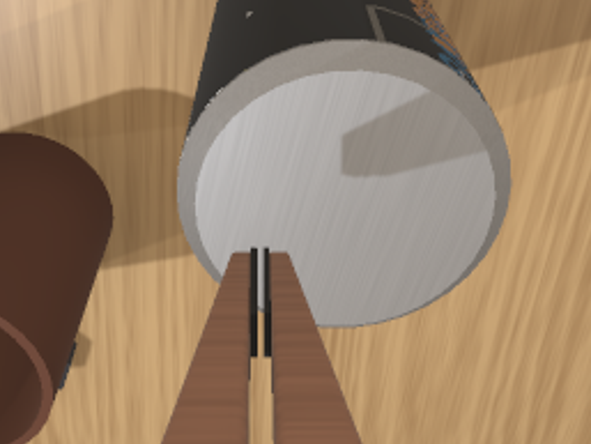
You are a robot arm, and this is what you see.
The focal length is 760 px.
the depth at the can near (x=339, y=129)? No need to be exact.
14 cm

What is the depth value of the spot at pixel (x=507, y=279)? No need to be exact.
31 cm

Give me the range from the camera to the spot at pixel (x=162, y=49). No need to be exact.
26 cm

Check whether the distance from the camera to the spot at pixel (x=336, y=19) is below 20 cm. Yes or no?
yes

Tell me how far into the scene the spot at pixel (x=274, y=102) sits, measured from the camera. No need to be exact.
14 cm

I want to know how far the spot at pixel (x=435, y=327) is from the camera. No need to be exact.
33 cm

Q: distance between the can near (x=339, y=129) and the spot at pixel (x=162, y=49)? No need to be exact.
14 cm

